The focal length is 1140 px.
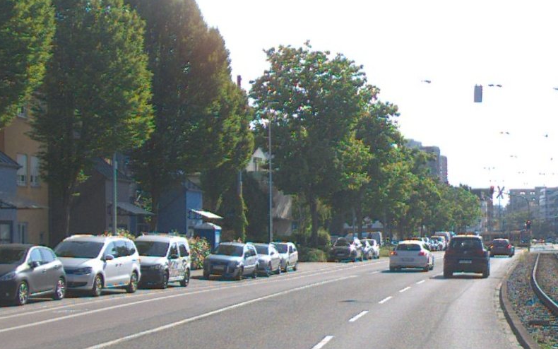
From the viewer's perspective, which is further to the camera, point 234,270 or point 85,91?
point 234,270

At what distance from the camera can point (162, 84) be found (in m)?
54.5

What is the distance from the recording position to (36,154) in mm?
50206

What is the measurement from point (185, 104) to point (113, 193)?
9613mm

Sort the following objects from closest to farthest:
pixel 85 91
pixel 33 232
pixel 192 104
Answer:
pixel 85 91, pixel 33 232, pixel 192 104

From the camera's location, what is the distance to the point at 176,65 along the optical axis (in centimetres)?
5483

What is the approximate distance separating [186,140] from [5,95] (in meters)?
23.5

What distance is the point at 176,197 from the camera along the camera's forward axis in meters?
62.0

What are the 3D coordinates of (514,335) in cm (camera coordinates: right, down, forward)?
(370, 242, 1768)

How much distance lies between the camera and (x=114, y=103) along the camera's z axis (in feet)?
148

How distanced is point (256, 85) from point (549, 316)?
197 ft

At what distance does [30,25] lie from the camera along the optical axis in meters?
35.6

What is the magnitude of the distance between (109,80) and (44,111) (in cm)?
686

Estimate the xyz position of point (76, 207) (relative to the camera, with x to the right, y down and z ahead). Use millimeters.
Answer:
(-8713, 1391, 51148)

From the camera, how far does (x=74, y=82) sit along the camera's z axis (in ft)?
145

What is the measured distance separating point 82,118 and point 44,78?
212 cm

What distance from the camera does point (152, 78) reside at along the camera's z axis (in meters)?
47.3

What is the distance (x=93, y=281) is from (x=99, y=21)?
14.7 m

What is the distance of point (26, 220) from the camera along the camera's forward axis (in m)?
49.1

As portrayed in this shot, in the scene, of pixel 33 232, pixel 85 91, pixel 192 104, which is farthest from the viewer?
pixel 192 104

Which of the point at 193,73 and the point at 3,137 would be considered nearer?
the point at 3,137

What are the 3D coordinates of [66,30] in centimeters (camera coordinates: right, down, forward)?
(-792, -515, 4484)
